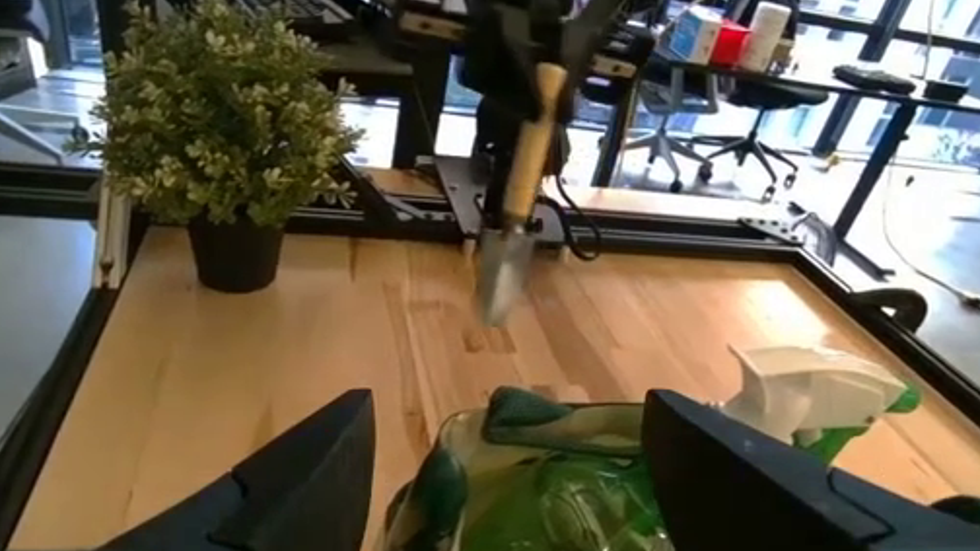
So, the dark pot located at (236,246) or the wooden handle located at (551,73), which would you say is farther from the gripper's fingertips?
dark pot
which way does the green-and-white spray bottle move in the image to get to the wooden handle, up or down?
up
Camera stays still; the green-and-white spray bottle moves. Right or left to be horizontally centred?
left
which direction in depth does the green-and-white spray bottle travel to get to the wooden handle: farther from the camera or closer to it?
farther
